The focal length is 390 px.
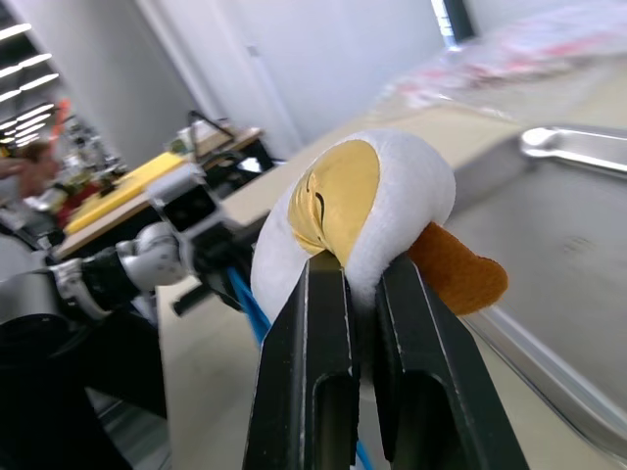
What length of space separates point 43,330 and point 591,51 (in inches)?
27.29

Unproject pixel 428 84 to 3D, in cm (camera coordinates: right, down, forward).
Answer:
(20.3, -25.5, 66.9)

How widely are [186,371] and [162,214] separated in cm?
14.9

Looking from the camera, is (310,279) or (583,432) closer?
(310,279)

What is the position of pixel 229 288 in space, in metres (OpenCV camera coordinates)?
(-0.062, 0.043, 0.289)

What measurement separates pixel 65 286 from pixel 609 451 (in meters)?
0.422

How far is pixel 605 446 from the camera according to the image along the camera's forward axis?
15.7 centimetres

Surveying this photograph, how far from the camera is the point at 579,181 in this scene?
31.4 centimetres

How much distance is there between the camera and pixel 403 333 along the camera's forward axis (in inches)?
2.44

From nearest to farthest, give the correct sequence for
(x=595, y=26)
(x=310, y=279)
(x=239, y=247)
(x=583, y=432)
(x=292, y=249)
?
(x=310, y=279)
(x=292, y=249)
(x=583, y=432)
(x=239, y=247)
(x=595, y=26)

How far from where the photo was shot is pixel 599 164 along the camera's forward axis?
0.318 meters

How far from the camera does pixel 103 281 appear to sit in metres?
0.381

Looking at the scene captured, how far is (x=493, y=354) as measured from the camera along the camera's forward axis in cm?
21.7

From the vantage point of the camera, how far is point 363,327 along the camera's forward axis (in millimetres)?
71

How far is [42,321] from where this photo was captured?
0.355 metres

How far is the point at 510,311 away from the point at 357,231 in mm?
200

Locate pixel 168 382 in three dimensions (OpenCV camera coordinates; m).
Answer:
(-0.132, 0.140, 0.354)

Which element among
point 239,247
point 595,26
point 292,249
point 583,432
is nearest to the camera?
point 292,249

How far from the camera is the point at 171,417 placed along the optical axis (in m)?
0.315

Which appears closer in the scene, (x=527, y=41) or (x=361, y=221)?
(x=361, y=221)

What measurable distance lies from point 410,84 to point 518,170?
1.309 ft

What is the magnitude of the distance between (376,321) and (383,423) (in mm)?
17

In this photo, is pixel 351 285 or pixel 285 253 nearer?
pixel 351 285
